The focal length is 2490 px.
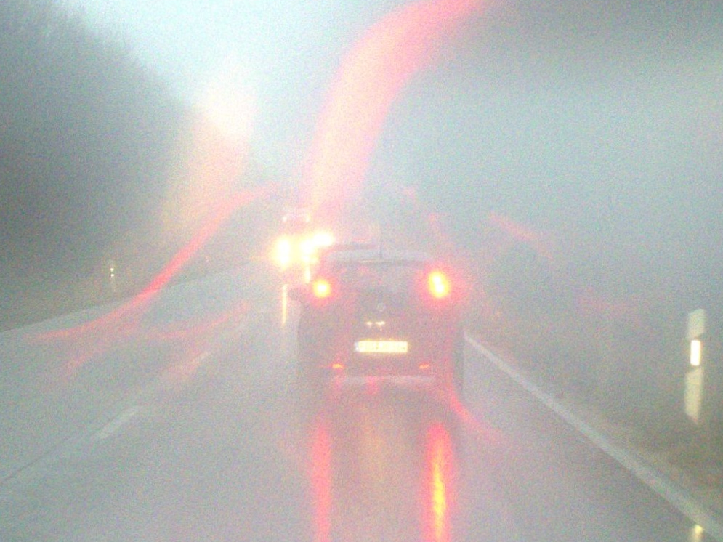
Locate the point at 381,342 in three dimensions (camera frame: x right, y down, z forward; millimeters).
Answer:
(185, 677, 23793)

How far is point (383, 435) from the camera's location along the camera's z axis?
23784 millimetres

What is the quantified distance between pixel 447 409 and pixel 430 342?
25.8 inches

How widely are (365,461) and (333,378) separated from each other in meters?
0.85

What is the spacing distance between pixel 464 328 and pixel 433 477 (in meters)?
1.45

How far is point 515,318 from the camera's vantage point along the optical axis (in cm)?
2386

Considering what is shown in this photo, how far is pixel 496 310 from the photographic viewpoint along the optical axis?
2391 centimetres

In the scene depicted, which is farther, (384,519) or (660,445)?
(384,519)

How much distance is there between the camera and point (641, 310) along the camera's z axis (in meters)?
19.1

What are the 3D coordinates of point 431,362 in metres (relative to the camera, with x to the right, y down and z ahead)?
(0.67, 0.86, 23.83)

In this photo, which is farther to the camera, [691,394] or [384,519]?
[384,519]

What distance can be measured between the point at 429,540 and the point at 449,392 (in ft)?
4.63

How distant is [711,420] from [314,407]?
5708 mm

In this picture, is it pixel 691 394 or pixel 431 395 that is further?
pixel 431 395

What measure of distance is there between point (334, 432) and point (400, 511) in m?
0.98

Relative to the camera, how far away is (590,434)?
62.6 ft

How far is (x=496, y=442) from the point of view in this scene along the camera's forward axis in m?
23.8

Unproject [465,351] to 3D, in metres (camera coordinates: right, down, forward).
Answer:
(0.99, 0.76, 23.81)

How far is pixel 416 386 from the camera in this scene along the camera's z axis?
23.8m

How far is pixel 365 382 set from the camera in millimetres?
23852

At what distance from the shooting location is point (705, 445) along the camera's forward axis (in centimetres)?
1886
